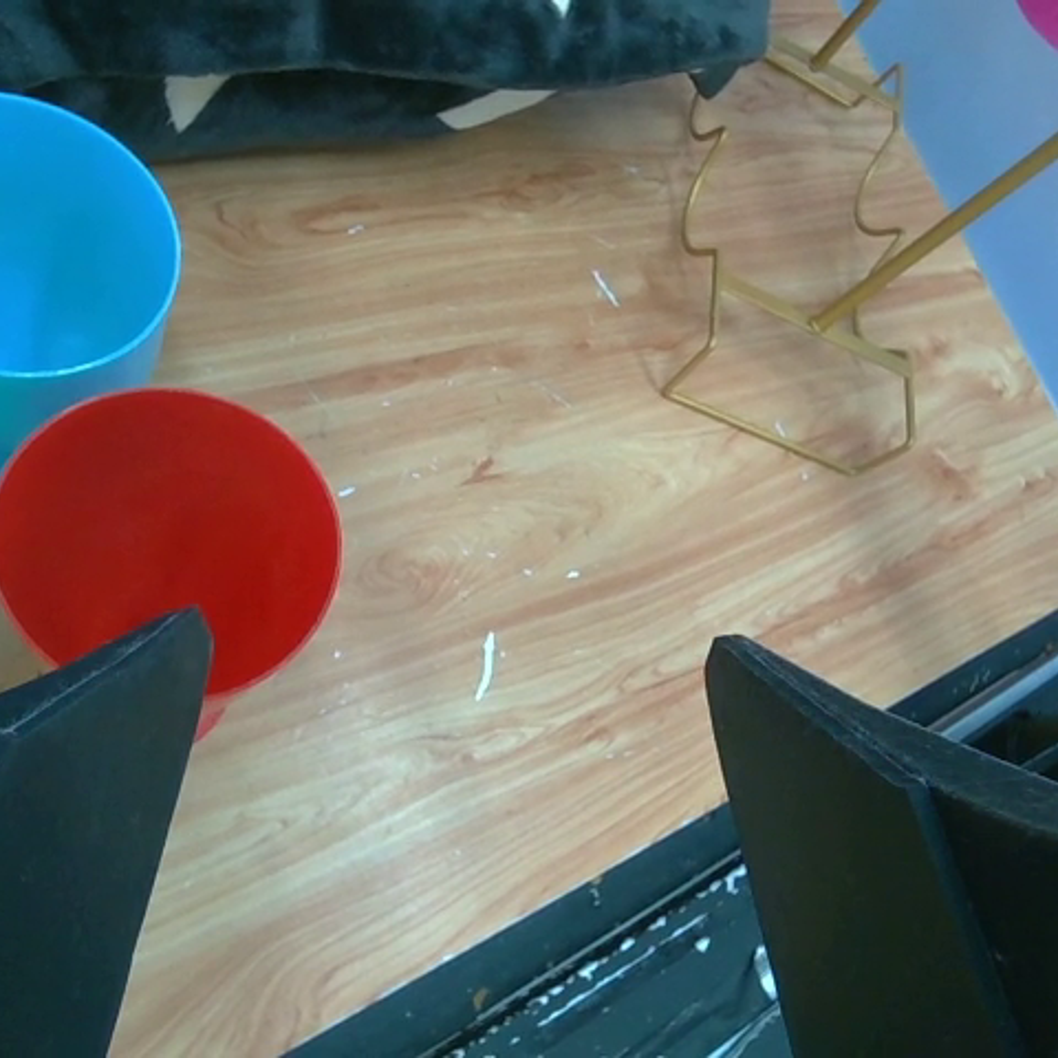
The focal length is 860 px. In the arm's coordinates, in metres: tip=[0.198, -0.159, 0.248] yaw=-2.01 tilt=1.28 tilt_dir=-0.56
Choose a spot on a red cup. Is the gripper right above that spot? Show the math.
Red cup: at (148, 505)
Going straight down, the gripper lands at: (245, 778)
Error right in the picture ≈ -0.055 m
Error up in the picture ≈ 0.067 m
Picture right, in the arm's axes = (cos(yaw), sin(yaw)) = (cos(-2.01), sin(-2.01)) = (-0.425, -0.905)
Picture up, in the arm's axes = (-sin(yaw), cos(yaw)) = (0.905, -0.425)
Move = error right × picture right + error up × picture up = -0.055 × (-0.425, -0.905) + 0.067 × (0.905, -0.425) = (0.084, 0.021) m
New position = tip + move = (0.198, -0.159) + (0.084, 0.021) = (0.282, -0.138) m
Length of the move = √(0.084² + 0.021²) = 0.087 m
Lined up (within 0.02 m)? 0.087 ≥ 0.02, so no
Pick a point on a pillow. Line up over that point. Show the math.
Pillow: at (188, 78)
Going straight down, the gripper lands at: (245, 778)
Error right in the picture ≈ -0.068 m
Error up in the picture ≈ 0.260 m
Picture right, in the arm's axes = (cos(yaw), sin(yaw)) = (cos(-2.01), sin(-2.01)) = (-0.425, -0.905)
Picture up, in the arm's axes = (-sin(yaw), cos(yaw)) = (0.905, -0.425)
Move = error right × picture right + error up × picture up = -0.068 × (-0.425, -0.905) + 0.260 × (0.905, -0.425) = (0.264, -0.049) m
New position = tip + move = (0.198, -0.159) + (0.264, -0.049) = (0.462, -0.208) m
Length of the move = √(0.264² + (-0.049)²) = 0.269 m
Lined up before moving (within 0.02 m)? 0.269 ≥ 0.02, so no
